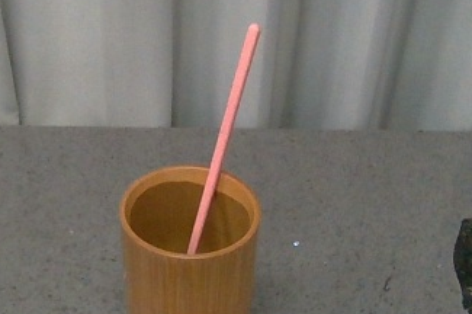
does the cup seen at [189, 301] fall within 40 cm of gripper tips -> yes
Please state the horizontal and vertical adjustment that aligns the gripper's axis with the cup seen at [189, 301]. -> right 0.9 cm, down 18.8 cm
